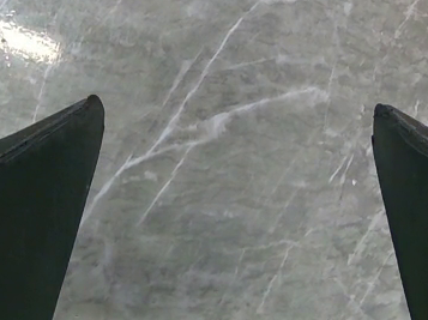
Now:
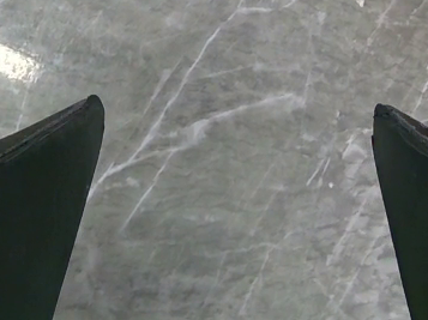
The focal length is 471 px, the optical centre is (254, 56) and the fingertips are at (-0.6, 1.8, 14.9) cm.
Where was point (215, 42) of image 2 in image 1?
[237, 33]
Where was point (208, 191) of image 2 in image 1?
[227, 186]
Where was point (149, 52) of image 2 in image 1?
[169, 42]
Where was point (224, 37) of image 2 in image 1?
[247, 28]
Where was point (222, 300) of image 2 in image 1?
[240, 297]
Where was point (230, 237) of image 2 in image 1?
[249, 234]
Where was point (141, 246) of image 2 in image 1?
[158, 241]
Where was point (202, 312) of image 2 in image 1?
[219, 309]
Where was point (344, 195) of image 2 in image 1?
[367, 193]
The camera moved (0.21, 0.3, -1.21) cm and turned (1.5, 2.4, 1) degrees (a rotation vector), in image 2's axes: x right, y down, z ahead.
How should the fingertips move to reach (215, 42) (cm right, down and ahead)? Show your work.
Same point in image 1: (237, 33)
Lens distortion: small
Without the rotation = (237, 33) rotated by (-1.5, -2.4, -1) degrees = (217, 46)
Shift in y = 46 − 42 = 4 px, too small to triangulate
Estimated depth ≈ 34.1 cm
Right of the camera = (x − centre x) × depth / focal length = (215 − 254) × 34.1 / 471 = -2.8 cm
Down from the camera = (y − centre y) × depth / focal length = (42 − 56) × 34.1 / 471 = -1.0 cm
Offset = (right, down, depth) − fingertips = (-2.8, -1.0, 34.1) − (-0.6, 1.8, 14.9) = (-2.2, -2.8, 19.2) cm
If I closed now, would that point be between the fingertips? no
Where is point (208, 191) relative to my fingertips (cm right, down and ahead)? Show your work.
Same point in image 1: (227, 186)
Lens distortion: small
Without the rotation = (227, 186) rotated by (-1.5, -2.4, -1) degrees = (209, 200)
Shift in y = 200 − 191 = 9 px, too small to triangulate
Estimated depth ≈ 32.3 cm
Right of the camera = (x − centre x) × depth / focal length = (208 − 254) × 32.3 / 471 = -3.2 cm
Down from the camera = (y − centre y) × depth / focal length = (191 − 56) × 32.3 / 471 = 9.3 cm
Offset = (right, down, depth) − fingertips = (-3.2, 9.3, 32.3) − (-0.6, 1.8, 14.9) = (-2.6, 7.5, 17.4) cm
If I closed now, would that point be between the fingertips? no
